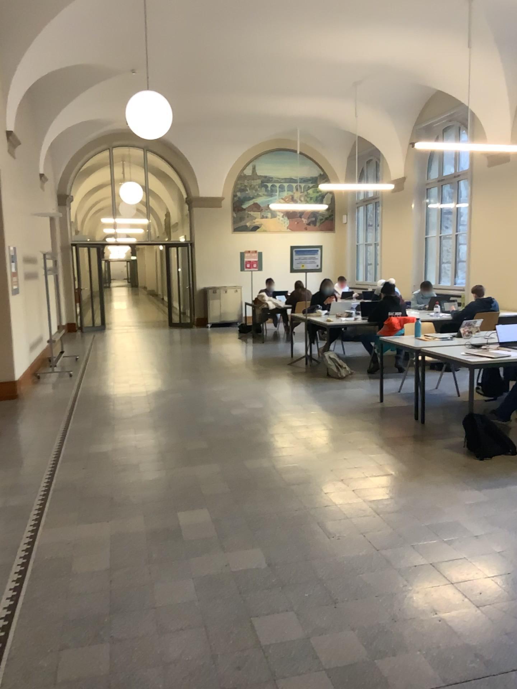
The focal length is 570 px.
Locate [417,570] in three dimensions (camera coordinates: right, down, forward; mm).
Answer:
(797, 1165, 2863)

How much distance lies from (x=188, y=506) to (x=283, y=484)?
0.70 meters

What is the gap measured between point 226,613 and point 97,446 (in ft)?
8.52

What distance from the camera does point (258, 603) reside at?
2.61m

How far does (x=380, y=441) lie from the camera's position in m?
4.89

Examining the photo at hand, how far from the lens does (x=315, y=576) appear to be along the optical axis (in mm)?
2822

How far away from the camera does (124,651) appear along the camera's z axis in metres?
2.31

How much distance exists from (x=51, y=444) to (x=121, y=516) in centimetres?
163

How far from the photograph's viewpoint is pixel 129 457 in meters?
4.58

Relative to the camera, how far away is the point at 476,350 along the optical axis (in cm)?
483

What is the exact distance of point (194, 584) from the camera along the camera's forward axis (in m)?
2.78

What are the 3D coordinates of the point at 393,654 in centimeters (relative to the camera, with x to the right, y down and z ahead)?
(54, 125, 227)

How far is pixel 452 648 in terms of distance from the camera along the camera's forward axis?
7.54 ft

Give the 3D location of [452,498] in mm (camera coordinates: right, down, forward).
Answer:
(1267, 1047, 3734)

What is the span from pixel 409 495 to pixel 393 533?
0.58 meters

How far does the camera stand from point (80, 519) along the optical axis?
3506 millimetres
